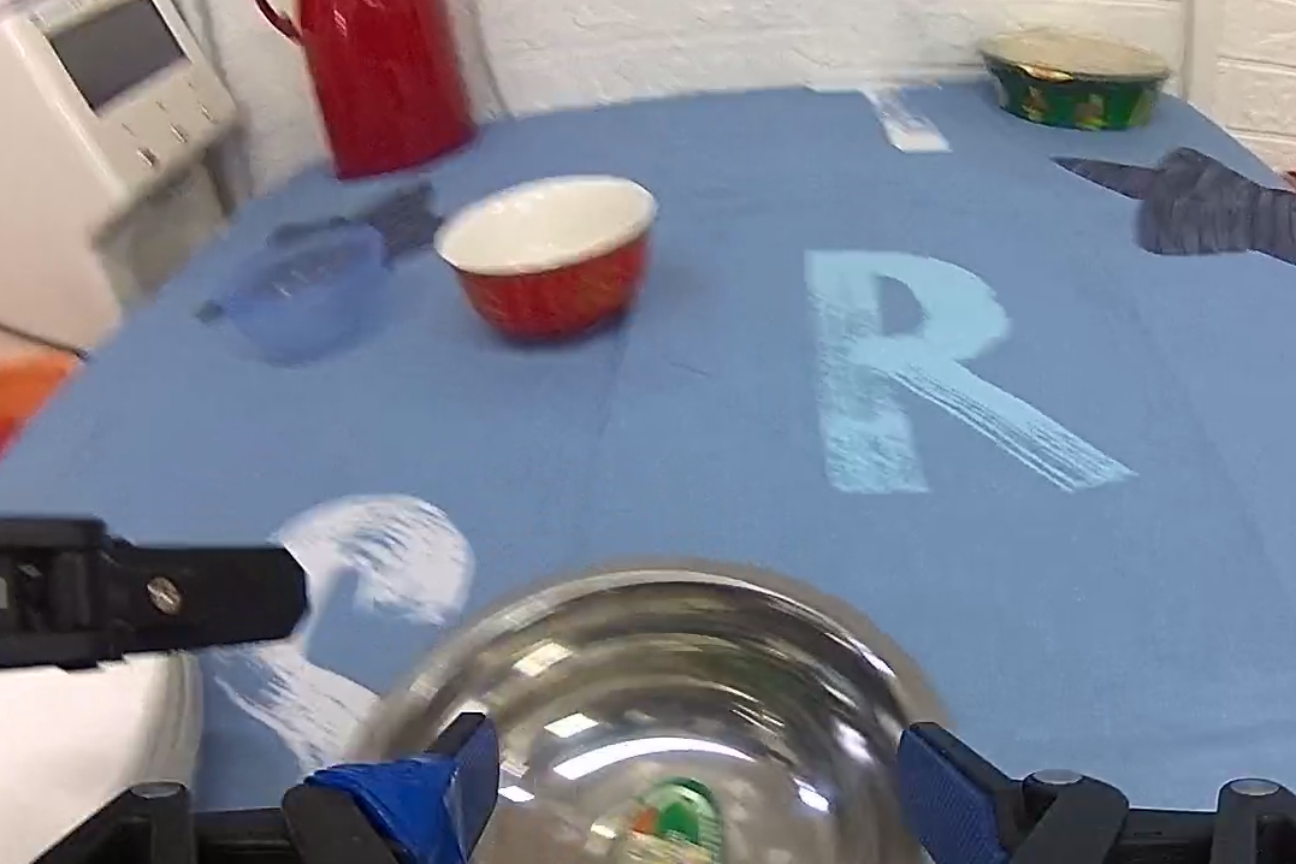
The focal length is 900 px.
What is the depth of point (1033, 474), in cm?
32.0
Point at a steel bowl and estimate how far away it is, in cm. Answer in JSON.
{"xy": [631, 681], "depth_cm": 24.3}
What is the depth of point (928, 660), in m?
0.264
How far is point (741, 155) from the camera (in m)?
0.611
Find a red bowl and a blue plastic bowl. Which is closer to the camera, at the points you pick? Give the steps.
Red bowl: pixel (543, 284), depth ~ 38.9 cm
Blue plastic bowl: pixel (343, 284), depth ~ 43.7 cm
Comparison: 38.9 < 43.7
Answer: red bowl
